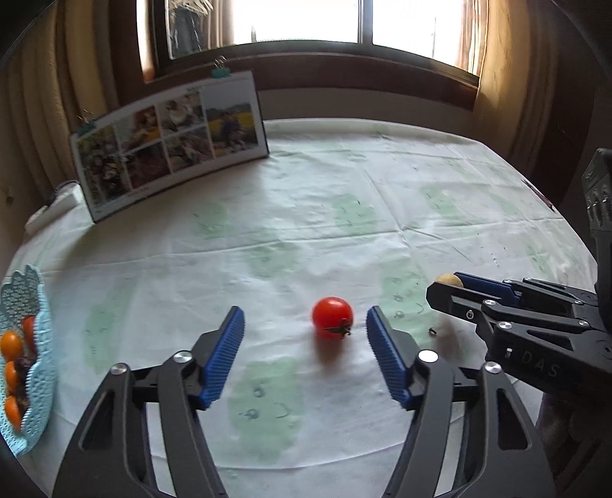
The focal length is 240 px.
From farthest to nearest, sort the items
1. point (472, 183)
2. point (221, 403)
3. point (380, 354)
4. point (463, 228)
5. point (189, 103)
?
point (472, 183)
point (189, 103)
point (463, 228)
point (221, 403)
point (380, 354)

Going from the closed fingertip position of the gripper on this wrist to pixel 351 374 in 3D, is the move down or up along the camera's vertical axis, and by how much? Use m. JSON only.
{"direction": "down", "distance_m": 0.042}

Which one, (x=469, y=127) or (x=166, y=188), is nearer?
(x=166, y=188)

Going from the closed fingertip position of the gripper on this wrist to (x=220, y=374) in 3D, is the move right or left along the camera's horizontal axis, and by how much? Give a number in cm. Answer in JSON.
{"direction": "left", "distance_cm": 3.1}

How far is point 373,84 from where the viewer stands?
583mm

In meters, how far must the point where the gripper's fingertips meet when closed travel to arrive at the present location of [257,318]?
0.044

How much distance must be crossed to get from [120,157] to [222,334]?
1.012ft

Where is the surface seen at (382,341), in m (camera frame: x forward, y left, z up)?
(0.093, -0.034, -0.039)

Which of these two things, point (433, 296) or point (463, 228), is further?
point (463, 228)

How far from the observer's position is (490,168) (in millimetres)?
356

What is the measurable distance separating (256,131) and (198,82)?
0.119 metres

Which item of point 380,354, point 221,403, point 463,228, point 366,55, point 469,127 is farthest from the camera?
point 469,127

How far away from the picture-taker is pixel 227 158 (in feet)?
1.017

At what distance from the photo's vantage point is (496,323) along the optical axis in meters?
0.076

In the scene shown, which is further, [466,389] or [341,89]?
[341,89]

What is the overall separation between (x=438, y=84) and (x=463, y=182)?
0.602 meters

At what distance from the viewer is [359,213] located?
0.240 meters

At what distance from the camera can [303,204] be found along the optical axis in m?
0.249

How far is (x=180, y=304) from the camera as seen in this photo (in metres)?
0.165

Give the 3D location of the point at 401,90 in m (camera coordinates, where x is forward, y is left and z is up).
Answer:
(0.595, -0.324, 0.530)

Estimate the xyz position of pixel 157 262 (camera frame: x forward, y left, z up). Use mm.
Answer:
(194, 140, -10)

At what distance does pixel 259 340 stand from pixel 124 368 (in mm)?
97

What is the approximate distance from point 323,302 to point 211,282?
3.70 inches

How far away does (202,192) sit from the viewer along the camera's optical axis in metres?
0.274

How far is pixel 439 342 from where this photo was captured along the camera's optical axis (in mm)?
141

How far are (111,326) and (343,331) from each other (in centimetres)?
19.0

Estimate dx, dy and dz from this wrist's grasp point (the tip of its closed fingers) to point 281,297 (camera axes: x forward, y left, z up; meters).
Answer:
(0.041, 0.016, 0.001)
